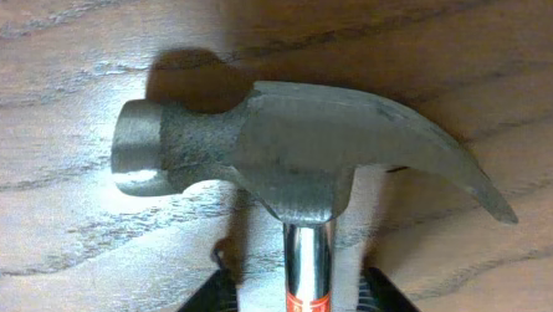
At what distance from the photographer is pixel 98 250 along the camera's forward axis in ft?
0.322

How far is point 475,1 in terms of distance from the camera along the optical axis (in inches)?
2.46

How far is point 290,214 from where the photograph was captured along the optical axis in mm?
66

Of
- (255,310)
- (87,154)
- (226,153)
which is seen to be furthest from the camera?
(255,310)

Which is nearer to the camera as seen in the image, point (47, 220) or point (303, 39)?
point (303, 39)

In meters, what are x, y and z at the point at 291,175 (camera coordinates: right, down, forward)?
(0.002, 0.003, 0.063)

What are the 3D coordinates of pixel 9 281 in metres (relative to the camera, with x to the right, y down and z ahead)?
(-0.069, 0.032, 0.106)

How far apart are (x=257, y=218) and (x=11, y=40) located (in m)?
0.057

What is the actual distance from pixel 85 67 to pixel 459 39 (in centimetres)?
6.5

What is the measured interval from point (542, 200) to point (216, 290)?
0.070 meters

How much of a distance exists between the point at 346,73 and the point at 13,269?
3.74 inches

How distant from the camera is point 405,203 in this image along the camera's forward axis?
0.277 feet

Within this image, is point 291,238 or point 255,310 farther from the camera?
point 255,310

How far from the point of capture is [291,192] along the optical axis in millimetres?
64

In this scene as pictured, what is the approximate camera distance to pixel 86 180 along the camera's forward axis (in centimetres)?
8.7

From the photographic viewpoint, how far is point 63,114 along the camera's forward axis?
79 mm

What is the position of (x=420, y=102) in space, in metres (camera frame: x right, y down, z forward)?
(0.026, -0.010, 0.072)

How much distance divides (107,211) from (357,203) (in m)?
0.055

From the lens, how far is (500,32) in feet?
0.211

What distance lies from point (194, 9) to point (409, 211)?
0.059 metres

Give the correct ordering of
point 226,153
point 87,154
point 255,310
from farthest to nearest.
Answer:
point 255,310 → point 87,154 → point 226,153

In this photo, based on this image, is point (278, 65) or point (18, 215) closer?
point (278, 65)

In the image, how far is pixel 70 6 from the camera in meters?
0.068
